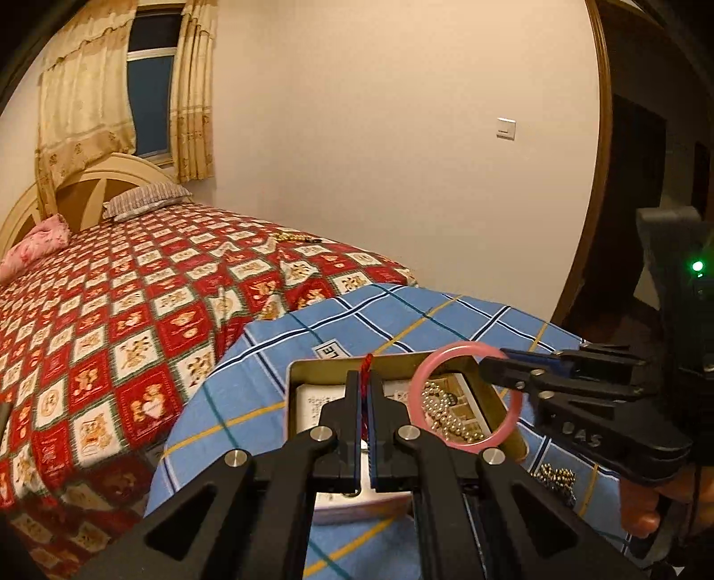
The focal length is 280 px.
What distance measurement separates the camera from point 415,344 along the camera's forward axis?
0.36 meters

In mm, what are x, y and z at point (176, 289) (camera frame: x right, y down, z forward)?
(-355, -35, 448)

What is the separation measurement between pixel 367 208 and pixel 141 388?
1.50 metres

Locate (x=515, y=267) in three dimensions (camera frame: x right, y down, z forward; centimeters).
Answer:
(74.7, -19.3, 115.9)

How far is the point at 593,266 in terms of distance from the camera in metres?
1.35

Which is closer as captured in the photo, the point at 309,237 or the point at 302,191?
the point at 309,237

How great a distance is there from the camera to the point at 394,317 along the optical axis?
39.9cm

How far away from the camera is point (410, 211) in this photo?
1.39 m

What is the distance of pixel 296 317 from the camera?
1.235ft

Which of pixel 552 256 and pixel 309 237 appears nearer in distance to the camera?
pixel 309 237

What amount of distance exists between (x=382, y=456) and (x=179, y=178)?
224.4 centimetres

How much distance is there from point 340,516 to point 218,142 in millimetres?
2456

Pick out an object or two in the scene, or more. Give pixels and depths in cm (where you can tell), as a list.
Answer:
- pearl necklace [446,412]
- doorway [637,177]
- red cord [368,361]
- red patchwork cover [133,304]: 39.6 cm

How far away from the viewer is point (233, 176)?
6.525ft

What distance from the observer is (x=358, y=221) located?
1.62 m

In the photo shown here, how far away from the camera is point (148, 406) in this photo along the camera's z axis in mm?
245

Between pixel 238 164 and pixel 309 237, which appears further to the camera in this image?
pixel 238 164

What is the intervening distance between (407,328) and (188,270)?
0.51 meters
